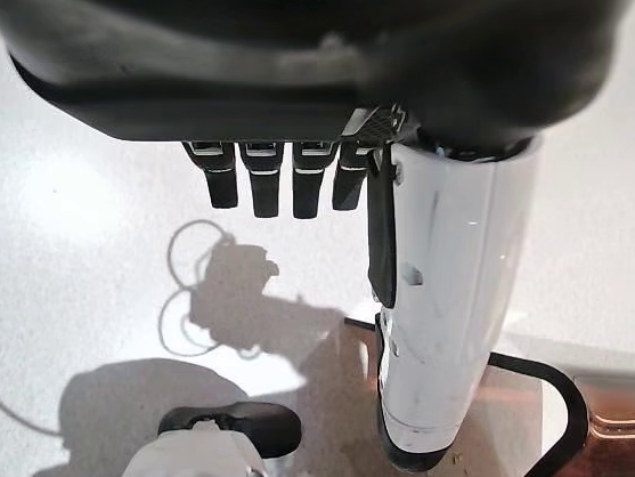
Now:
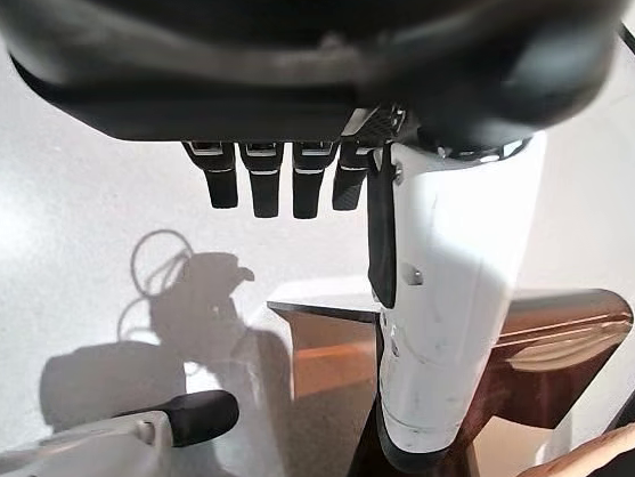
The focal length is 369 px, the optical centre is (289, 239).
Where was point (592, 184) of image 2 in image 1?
out of view
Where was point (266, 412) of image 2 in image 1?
[331, 440]
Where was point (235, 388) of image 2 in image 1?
[301, 406]
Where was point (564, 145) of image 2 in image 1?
out of view
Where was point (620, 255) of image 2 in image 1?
out of view
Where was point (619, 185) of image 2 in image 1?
out of view
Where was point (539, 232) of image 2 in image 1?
out of view
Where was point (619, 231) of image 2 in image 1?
out of view
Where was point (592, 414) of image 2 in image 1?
out of view
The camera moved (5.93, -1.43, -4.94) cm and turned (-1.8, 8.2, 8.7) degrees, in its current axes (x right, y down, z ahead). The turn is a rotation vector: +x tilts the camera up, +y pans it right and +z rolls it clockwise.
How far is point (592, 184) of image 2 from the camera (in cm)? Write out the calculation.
In image 1: out of view, so can't triangulate
Depth ~ 91.7 cm
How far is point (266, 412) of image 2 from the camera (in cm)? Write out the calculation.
In image 1: (331, 440)
Lens distortion: small
Corrected for the turn = (331, 440) rotated by (1.8, -8.2, -8.7) degrees = (306, 419)
Shift in x = 306 - 266 = 40 px
Pixels from centre = 306 - 289 = 17 px
Depth = (focal length * move right - pixels from centre * move ahead) / shift = (369 * 5.93 - 17 * (-4.94)) / 40 = (2188.17 - (-83.98)) / 40 = 2272.15 / 40 = 56.8 cm
